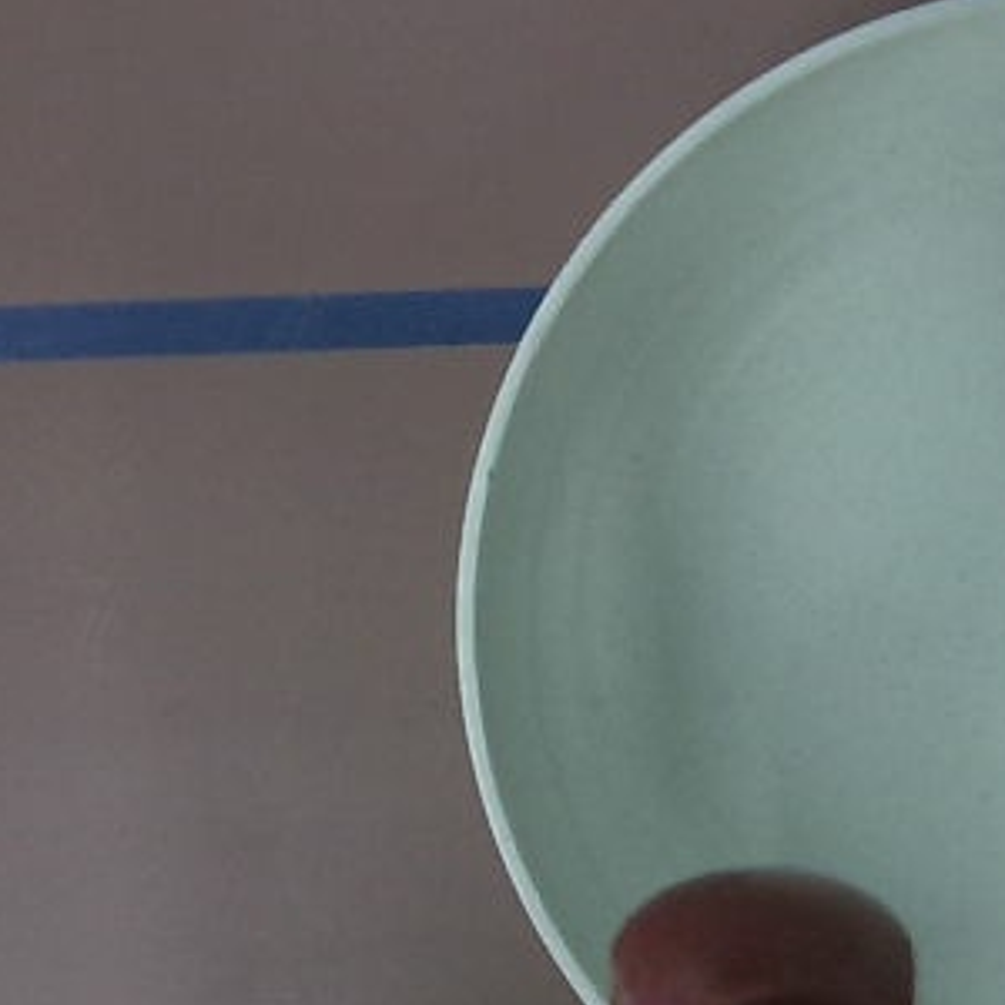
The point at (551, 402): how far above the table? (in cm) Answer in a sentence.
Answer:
Its height is 1.8 centimeters.
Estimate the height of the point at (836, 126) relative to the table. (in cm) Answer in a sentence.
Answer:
Its height is 1.8 centimeters.
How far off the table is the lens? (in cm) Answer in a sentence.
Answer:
The camera is at 26.8 centimeters.
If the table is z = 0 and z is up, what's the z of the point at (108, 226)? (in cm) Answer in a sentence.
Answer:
Its height is 0.0 centimeters.
